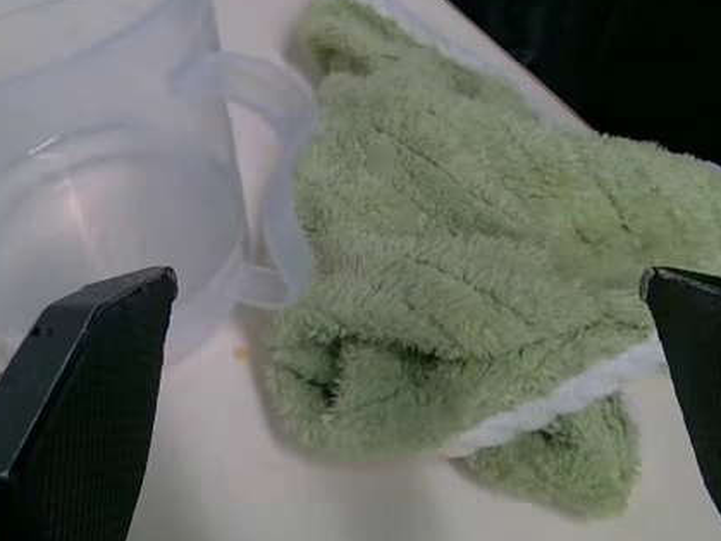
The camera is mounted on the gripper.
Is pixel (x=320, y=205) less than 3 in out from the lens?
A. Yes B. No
B
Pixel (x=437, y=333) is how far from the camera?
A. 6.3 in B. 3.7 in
A
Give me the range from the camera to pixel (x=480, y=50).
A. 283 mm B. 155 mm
A
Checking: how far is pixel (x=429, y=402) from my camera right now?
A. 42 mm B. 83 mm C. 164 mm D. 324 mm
C
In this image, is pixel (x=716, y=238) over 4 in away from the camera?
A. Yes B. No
A
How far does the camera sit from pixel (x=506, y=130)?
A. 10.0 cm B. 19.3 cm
B
